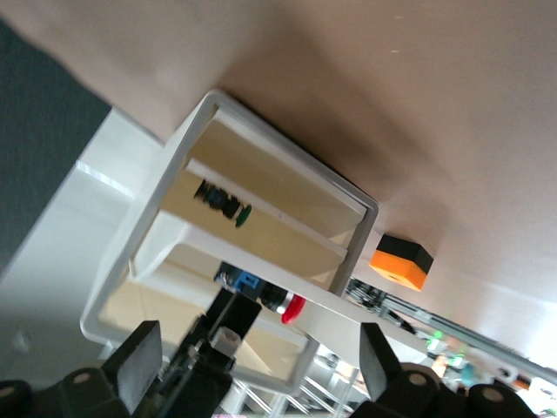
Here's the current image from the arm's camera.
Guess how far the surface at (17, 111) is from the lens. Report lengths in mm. 2244 millimetres
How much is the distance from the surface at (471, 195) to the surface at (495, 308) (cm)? 52.6 centimetres
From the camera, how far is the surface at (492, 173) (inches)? 11.0 inches
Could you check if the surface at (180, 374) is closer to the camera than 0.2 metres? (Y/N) N
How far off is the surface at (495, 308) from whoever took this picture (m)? 0.718 metres
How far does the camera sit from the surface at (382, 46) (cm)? 21.2 centimetres
